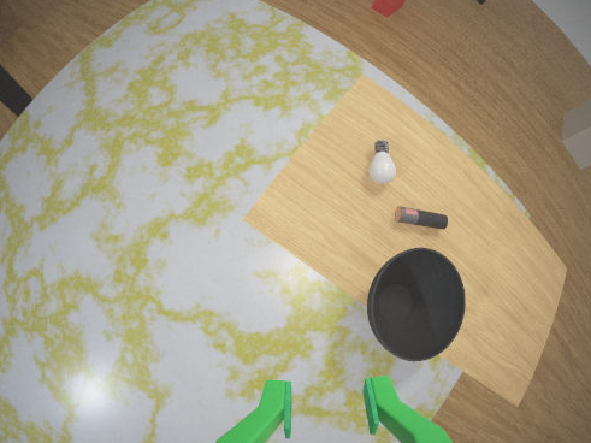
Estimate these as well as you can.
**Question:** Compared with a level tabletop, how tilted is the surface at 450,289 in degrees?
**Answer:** About 72 deg.

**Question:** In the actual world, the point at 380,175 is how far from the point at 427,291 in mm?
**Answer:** About 138 mm.

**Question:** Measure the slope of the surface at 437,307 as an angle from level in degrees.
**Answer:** About 57 deg.

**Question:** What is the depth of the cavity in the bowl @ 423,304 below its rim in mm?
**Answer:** About 55 mm.

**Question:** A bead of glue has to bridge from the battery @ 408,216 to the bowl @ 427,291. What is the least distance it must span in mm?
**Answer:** About 47 mm.

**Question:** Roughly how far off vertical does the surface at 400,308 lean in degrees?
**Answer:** About 90 deg.

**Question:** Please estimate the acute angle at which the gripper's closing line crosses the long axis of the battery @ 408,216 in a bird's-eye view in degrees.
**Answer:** About 6 deg.

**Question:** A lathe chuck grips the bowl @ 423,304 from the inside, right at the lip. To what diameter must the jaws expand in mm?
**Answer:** About 103 mm.

